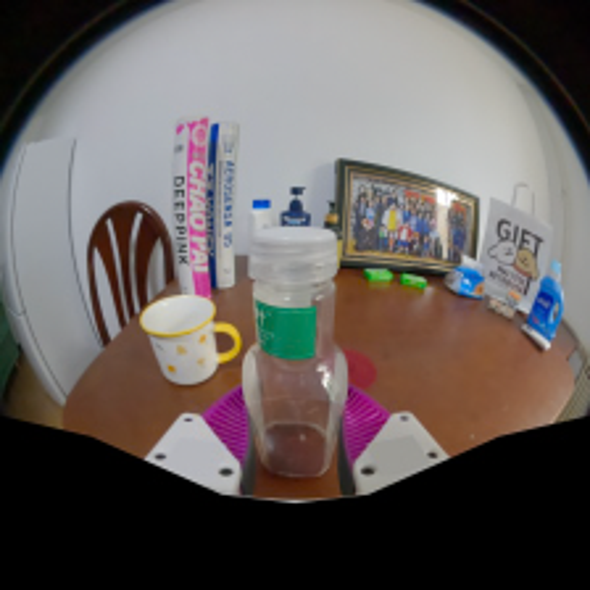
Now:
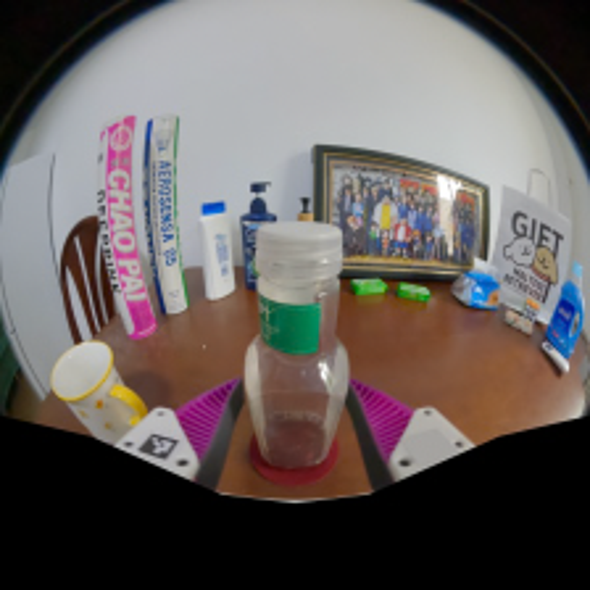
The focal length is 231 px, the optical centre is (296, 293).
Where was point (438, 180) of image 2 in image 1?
[436, 191]
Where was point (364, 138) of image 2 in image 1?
[378, 154]
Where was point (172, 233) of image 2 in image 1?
[231, 220]
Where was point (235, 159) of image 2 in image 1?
[270, 164]
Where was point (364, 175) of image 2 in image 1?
[376, 185]
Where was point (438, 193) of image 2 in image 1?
[436, 202]
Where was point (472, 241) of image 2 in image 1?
[463, 242]
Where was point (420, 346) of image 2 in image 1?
[420, 315]
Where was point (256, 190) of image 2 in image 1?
[295, 193]
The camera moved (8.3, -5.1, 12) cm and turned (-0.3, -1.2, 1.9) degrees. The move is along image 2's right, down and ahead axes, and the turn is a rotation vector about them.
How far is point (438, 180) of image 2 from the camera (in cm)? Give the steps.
In image 1: (436, 191)
Lens distortion: too large to triangulate
Depth: about 50.5 cm
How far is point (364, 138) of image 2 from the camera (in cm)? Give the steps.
In image 1: (378, 154)
Lens distortion: too large to triangulate
Depth: about 50.7 cm
